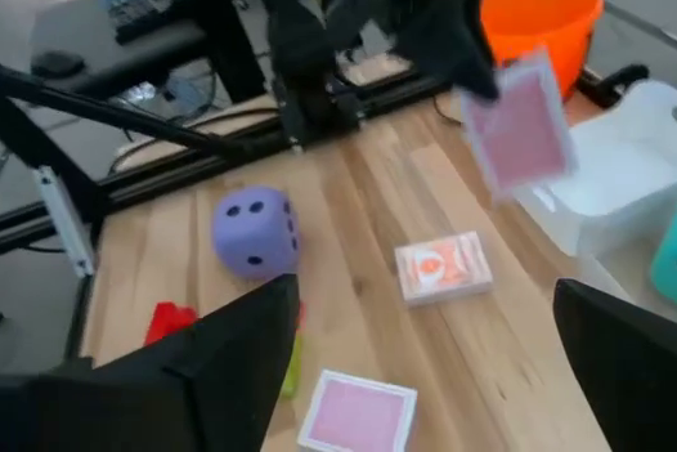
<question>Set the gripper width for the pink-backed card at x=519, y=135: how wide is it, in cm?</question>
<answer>About 6.4 centimetres</answer>
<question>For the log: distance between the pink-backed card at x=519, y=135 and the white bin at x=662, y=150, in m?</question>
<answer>About 0.302 metres</answer>
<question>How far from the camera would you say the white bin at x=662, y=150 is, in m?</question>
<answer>About 0.487 metres</answer>
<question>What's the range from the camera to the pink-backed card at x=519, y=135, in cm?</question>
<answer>About 29.2 centimetres</answer>
